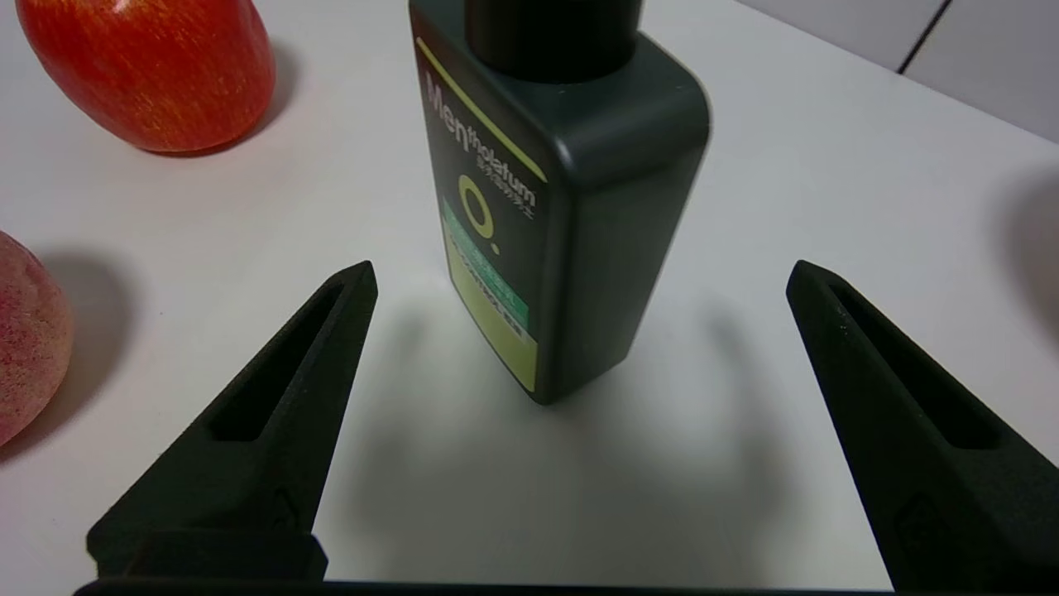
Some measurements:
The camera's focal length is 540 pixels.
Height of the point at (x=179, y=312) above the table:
0.0 cm
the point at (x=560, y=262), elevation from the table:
7.6 cm
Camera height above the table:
15.9 cm
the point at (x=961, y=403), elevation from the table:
9.0 cm
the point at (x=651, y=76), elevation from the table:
10.5 cm
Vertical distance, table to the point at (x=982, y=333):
0.0 cm
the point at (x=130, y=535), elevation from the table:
9.3 cm
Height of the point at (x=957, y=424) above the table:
8.9 cm
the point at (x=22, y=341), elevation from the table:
3.4 cm
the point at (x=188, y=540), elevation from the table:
9.7 cm
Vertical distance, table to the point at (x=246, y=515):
9.0 cm
